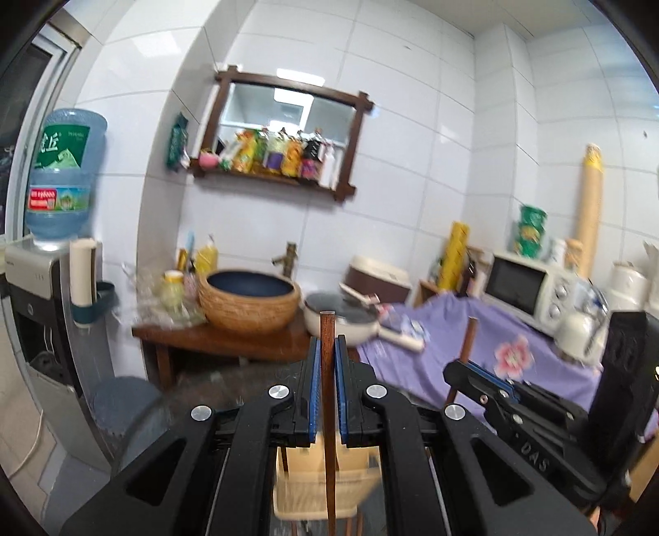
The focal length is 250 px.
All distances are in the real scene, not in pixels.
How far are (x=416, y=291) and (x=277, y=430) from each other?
1420 mm

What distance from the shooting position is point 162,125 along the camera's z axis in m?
0.575

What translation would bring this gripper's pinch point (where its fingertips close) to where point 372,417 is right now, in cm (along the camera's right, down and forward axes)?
(1.4, 0.8, -6.2)

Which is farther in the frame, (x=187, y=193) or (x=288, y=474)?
(x=187, y=193)

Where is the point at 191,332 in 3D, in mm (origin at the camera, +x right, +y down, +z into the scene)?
(-451, 182, 726)

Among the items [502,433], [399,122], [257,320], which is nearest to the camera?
[502,433]

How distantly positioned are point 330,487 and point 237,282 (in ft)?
3.198

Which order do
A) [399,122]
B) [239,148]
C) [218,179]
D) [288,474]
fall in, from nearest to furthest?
1. [288,474]
2. [239,148]
3. [218,179]
4. [399,122]

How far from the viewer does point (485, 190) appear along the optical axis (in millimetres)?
1144

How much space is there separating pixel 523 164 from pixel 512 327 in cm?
85.8

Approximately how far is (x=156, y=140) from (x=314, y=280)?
0.925 meters

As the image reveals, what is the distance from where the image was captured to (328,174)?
1031mm

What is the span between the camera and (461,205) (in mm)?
1320

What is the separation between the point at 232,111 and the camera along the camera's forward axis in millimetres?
933

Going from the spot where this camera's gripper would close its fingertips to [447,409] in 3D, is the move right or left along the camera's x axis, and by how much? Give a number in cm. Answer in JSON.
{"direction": "right", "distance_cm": 3.7}

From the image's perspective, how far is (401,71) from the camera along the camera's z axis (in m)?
1.027

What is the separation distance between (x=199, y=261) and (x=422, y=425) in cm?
110.9

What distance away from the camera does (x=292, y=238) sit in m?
1.155

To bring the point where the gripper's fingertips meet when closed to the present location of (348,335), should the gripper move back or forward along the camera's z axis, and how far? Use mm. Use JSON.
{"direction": "forward", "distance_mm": 697}

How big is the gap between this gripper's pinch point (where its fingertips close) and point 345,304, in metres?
0.816

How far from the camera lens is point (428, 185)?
1242 millimetres

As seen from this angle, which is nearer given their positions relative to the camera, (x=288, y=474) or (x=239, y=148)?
(x=288, y=474)

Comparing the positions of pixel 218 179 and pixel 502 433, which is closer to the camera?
pixel 502 433

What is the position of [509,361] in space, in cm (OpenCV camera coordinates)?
(64.3, 30.0, 69.5)

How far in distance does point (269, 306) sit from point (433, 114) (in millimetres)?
1336

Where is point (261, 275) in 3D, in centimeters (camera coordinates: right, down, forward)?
(-29.2, -0.7, 106.2)

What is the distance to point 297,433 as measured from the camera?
0.216ft
